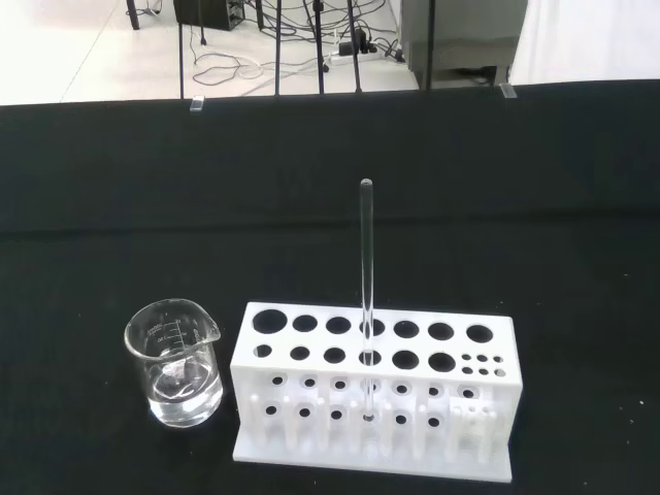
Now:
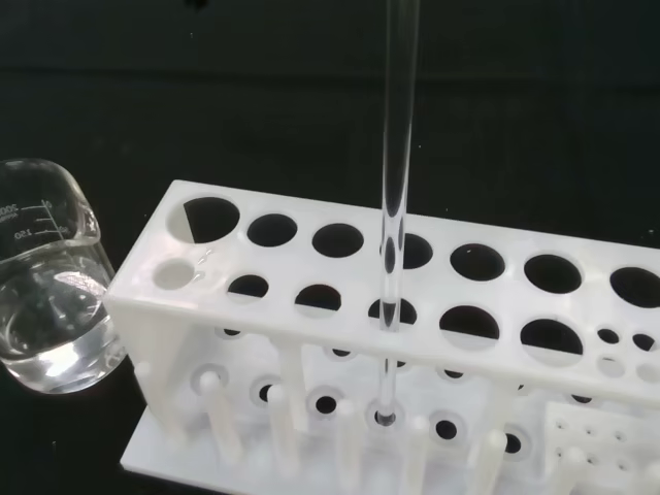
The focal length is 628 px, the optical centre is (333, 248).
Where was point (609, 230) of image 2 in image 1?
[479, 304]
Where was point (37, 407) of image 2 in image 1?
[177, 435]
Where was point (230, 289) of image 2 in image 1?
[291, 354]
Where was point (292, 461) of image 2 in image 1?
[325, 441]
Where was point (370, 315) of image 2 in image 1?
[359, 359]
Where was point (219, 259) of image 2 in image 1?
[282, 340]
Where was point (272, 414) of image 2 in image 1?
[316, 415]
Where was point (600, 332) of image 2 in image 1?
[462, 356]
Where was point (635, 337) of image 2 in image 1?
[478, 356]
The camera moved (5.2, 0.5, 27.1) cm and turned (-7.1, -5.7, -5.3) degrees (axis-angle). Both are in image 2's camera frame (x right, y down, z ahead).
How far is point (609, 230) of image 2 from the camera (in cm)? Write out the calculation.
Same point in image 1: (479, 304)
Lens distortion: small
With the camera's turn undone = (479, 304) rotated by (7.1, 5.7, 5.3) degrees = (543, 243)
Shift in x = 543 − 609 = -66 px
Pixels from centre = 543 − 333 = 210 px
Depth = (focal length × move right − pixels from centre × move ahead) ÷ shift = (628 × 5.2 − 210 × 27.1) ÷ (-66) = (3265.6 − 5691) ÷ (-66) = -2425.4 ÷ (-66) = 36.7 cm
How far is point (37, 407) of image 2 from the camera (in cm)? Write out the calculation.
Same point in image 1: (177, 435)
Lens distortion: small
With the camera's turn undone = (177, 435) rotated by (7.1, 5.7, 5.3) degrees = (233, 339)
Shift in x = 233 − 37 = 196 px
Pixels from centre = 233 − 333 = -100 px
Depth = (focal length × move right − pixels from centre × move ahead) ÷ shift = (628 × 5.2 − (-100) × 27.1) ÷ 196 = (3265.6 − (-2710)) ÷ 196 = 5975.6 ÷ 196 = 30.5 cm
